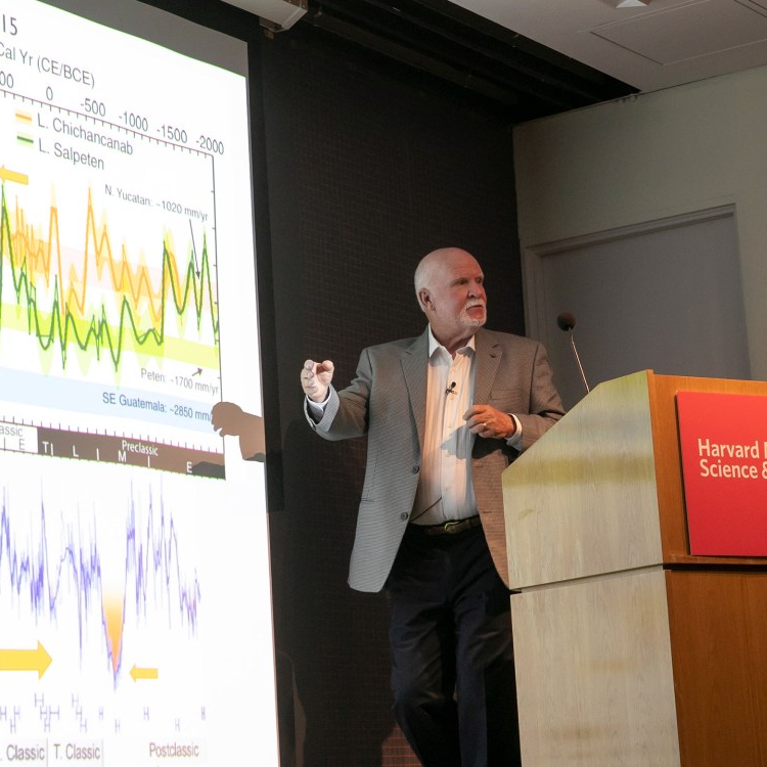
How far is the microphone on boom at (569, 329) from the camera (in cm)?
388.3
